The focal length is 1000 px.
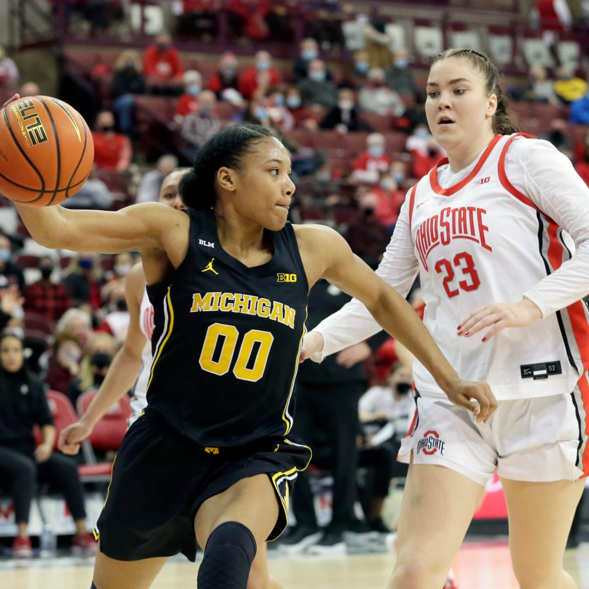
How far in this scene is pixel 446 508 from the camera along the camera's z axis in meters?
3.22

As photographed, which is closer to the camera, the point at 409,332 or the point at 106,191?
the point at 409,332

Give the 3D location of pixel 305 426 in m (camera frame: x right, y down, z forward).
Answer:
(0.08, 0.99, 7.45)

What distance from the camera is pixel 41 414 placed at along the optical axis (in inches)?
305

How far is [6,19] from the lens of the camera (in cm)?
1725

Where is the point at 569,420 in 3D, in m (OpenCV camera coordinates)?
(0.92, 0.43, 3.36)

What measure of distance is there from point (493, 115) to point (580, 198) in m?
0.57

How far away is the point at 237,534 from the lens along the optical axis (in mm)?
2822

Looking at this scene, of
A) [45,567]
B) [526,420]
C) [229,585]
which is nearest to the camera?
[229,585]

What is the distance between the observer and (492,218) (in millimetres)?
3420

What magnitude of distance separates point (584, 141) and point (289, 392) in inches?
484

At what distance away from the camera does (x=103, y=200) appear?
1241 centimetres

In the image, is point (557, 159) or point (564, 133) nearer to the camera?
point (557, 159)

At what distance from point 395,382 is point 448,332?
5267 mm

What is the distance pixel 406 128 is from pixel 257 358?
1422 centimetres

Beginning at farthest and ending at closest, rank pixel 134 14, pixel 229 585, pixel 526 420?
pixel 134 14 > pixel 526 420 > pixel 229 585

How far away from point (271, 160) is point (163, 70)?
1349 cm

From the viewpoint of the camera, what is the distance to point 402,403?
866 cm

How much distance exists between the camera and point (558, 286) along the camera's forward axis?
323cm

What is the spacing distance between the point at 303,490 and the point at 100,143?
7876 mm

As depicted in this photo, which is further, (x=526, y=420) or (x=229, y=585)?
(x=526, y=420)

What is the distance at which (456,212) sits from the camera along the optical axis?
3.48 m

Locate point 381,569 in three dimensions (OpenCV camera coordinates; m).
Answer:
(0.56, 1.79, 6.48)
